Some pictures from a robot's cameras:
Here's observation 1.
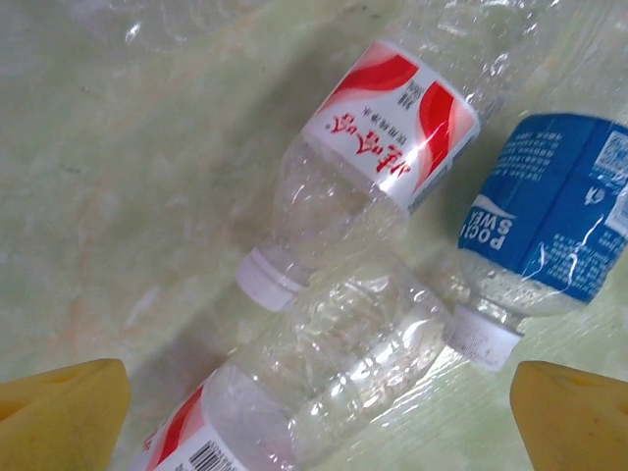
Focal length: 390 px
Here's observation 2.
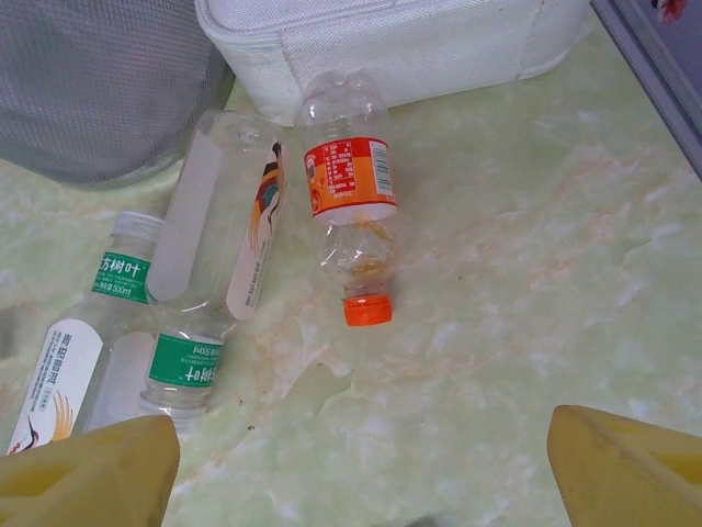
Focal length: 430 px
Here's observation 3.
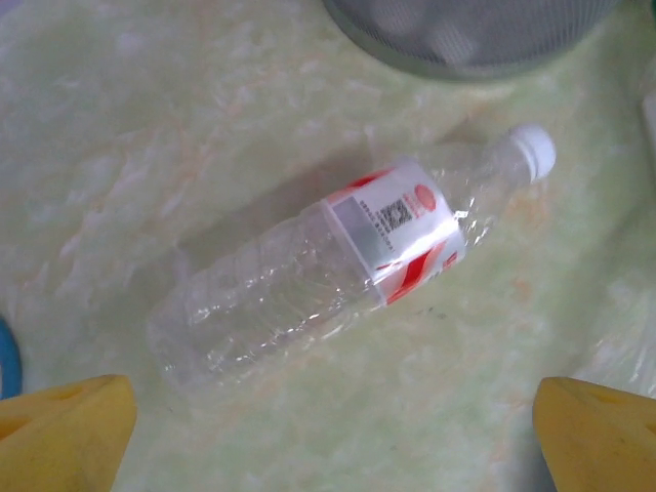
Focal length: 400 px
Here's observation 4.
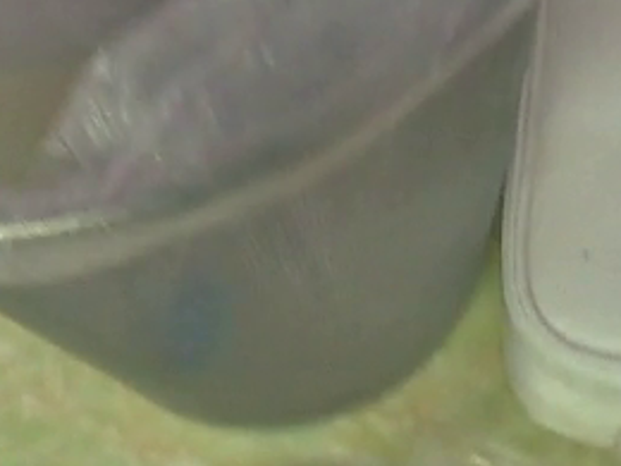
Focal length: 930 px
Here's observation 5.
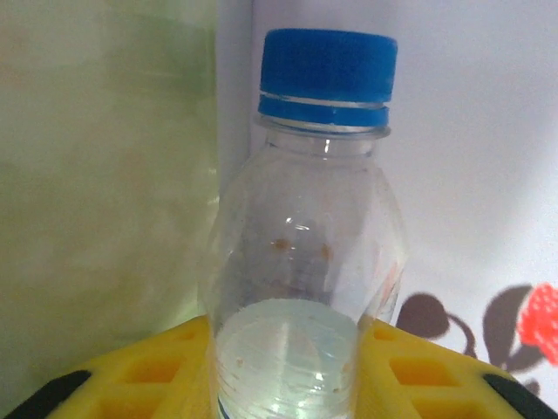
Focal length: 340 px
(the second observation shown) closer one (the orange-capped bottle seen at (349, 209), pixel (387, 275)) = The orange-capped bottle seen at (349, 209)
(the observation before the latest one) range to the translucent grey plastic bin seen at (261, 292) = 247 mm
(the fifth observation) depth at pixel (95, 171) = 65 mm
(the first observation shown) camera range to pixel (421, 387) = 219 mm
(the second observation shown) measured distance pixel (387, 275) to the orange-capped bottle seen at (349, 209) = 61 mm
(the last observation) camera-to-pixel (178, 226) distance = 90 mm
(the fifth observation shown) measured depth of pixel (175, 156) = 82 mm
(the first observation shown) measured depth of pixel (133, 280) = 221 mm
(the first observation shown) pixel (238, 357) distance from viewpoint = 202 mm
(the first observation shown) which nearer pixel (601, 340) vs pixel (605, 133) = Pixel (605, 133)
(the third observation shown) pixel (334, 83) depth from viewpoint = 271 mm
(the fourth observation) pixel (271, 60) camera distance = 164 mm
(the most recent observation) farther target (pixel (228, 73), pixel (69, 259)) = Pixel (228, 73)
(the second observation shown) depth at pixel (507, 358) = 270 mm
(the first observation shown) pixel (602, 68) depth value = 205 mm
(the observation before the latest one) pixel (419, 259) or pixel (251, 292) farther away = Pixel (419, 259)
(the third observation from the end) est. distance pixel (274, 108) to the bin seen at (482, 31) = 133 mm
